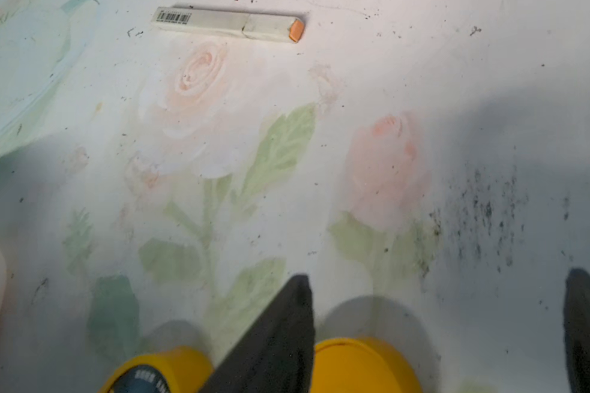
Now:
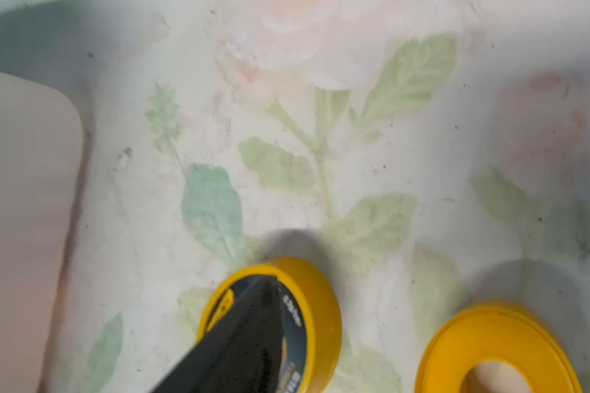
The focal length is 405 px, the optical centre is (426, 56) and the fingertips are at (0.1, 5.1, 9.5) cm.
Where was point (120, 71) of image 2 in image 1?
[45, 207]
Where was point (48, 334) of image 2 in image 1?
out of view
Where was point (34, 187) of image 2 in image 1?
out of view
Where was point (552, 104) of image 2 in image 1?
[390, 143]
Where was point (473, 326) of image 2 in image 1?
[318, 363]
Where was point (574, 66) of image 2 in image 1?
[405, 107]
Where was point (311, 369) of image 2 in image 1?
out of view
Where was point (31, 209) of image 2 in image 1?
out of view
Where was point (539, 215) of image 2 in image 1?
[385, 246]
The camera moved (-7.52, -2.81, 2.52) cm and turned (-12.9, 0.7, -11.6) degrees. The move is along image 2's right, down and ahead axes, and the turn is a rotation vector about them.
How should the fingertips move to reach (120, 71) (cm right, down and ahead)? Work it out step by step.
Match in image 1: (45, 207)
Lens distortion: small
With the camera's turn undone = (45, 207) rotated by (12.9, -0.7, 11.6) degrees = (36, 35)
Parallax in x = 36 - 120 = -84 px
Pixels from centre = 36 - 426 = -390 px
Depth = (focal length × move right - pixels from centre × move ahead) / parallax = (405 × (-7.52) - (-390) × 2.52) / (-84) = (-3045.6 - (-982.8)) / (-84) = -2062.8 / (-84) = 24.6 cm
Right of the camera = (x - centre x) × depth / focal length = (120 - 426) × 24.6 / 405 = -18.6 cm
Down from the camera = (y - centre y) × depth / focal length = (71 - 56) × 24.6 / 405 = 0.9 cm
Offset = (right, down, depth) - fingertips = (-18.6, 0.9, 24.6) - (0.1, 5.1, 9.5) = (-18.7, -4.2, 15.1) cm
If I closed now, would that point be between the fingertips? no
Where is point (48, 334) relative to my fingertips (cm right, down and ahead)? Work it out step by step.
Match in image 1: out of view, so can't triangulate
Depth ≈ 19.7 cm
Right of the camera ≈ -18.5 cm
Down from the camera ≈ 12.6 cm
Offset = (right, down, depth) - fingertips = (-18.5, 12.6, 19.7) - (0.1, 5.1, 9.5) = (-18.6, 7.5, 10.2) cm
If I closed now, would that point be between the fingertips? no
